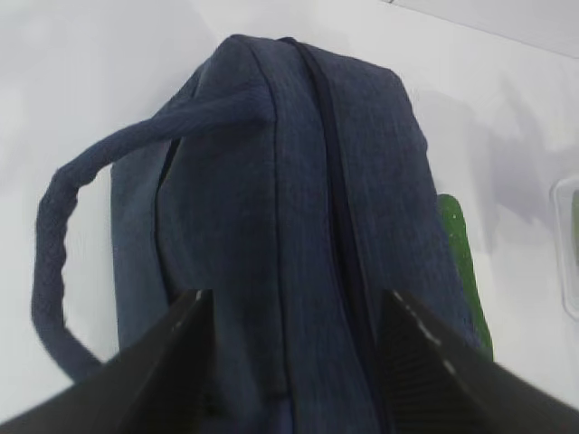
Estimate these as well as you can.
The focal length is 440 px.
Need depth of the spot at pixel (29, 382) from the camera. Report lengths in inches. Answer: The spot at pixel (29, 382) sits about 8.7 inches away.
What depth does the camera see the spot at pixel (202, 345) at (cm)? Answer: It's 11.6 centimetres away.
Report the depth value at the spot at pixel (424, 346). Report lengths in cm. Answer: Somewhere near 9.9 centimetres.
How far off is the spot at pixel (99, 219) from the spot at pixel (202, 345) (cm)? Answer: I get 18.1 centimetres.
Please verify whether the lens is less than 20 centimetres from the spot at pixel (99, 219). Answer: No.
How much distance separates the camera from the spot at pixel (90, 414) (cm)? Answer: Close to 6.9 centimetres.
